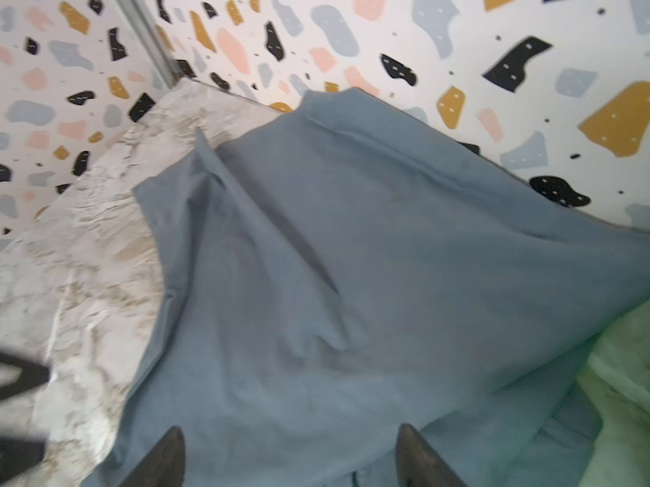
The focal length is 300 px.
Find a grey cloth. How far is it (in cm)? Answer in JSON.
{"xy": [385, 290], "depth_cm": 28.3}
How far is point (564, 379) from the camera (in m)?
0.219
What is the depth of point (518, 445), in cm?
21.0
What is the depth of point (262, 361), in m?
0.281
